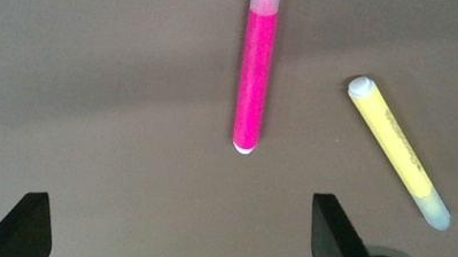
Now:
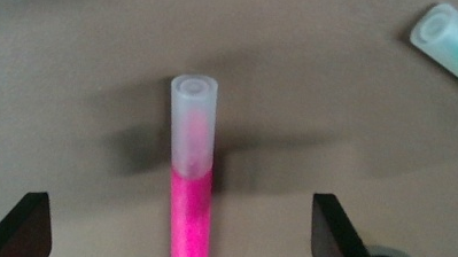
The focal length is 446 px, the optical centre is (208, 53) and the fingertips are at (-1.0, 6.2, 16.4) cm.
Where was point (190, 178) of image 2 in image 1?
[263, 14]
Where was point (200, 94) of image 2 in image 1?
out of view
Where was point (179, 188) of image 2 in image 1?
[254, 21]
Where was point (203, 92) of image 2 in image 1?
out of view
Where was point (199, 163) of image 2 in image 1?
[271, 3]
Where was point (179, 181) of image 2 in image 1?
[255, 16]
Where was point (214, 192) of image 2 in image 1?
[275, 34]
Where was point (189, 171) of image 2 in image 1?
[263, 8]
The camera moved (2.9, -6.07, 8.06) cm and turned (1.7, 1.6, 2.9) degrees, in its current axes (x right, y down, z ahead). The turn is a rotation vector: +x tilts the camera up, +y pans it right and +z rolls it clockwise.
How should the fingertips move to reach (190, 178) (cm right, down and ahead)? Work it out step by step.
Same point in image 1: (263, 14)
Lens distortion: small
Without the rotation = (263, 14) rotated by (-1.7, -1.6, -2.9) degrees = (249, 25)
Parallax in y = 25 - 178 = -153 px
Pixels from centre = 25 - 53 = -28 px
Depth = (focal length * move down - pixels from centre * move ahead) / parallax = (446 * (-6.07) - (-28) * 8.06) / (-153) = (-2707.22 - (-225.68)) / (-153) = -2481.54 / (-153) = 16.2 cm
Right of the camera = (x - centre x) * depth / focal length = (190 - 208) * 16.2 / 446 = -0.7 cm
Down from the camera = (y - centre y) * depth / focal length = (178 - 53) * 16.2 / 446 = 4.5 cm
Offset = (right, down, depth) - fingertips = (-0.7, 4.5, 16.2) - (-1.0, 6.2, 16.4) = (0.3, -1.7, -0.2) cm
Between the fingers? maybe
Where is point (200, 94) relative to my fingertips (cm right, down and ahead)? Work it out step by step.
Same point in image 1: out of view, so can't triangulate
Depth ≈ 14.8 cm
Right of the camera = (x - centre x) * depth / focal length = (200 - 208) * 14.8 / 446 = -0.3 cm
Down from the camera = (y - centre y) * depth / focal length = (94 - 53) * 14.8 / 446 = 1.4 cm
Offset = (right, down, depth) - fingertips = (-0.3, 1.4, 14.8) - (-1.0, 6.2, 16.4) = (0.7, -4.8, -1.6) cm
Between the fingers? no
